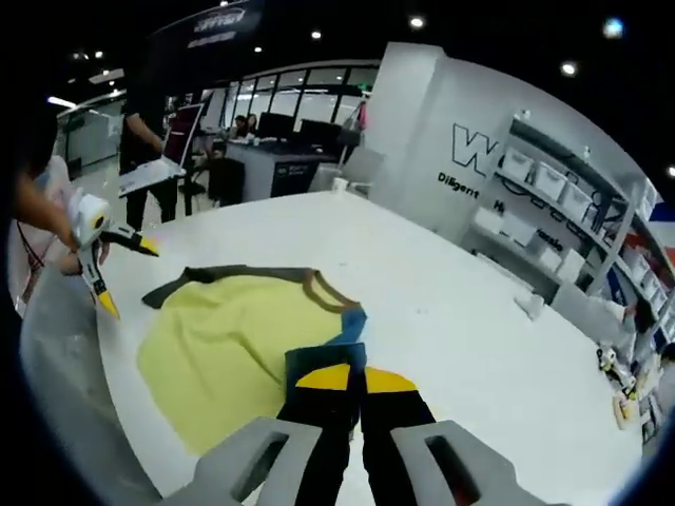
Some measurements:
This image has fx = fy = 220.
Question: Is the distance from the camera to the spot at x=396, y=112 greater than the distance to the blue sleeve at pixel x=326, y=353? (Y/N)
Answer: Y

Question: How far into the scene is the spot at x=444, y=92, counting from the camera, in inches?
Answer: That's 73.8 inches.

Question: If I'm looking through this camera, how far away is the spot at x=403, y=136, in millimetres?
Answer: Depth: 2159 millimetres.

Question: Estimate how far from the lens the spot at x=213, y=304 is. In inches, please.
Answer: It's roughly 13.6 inches from the lens.

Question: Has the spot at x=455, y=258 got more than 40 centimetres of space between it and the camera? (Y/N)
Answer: Y

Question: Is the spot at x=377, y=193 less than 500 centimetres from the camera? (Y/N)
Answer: Y

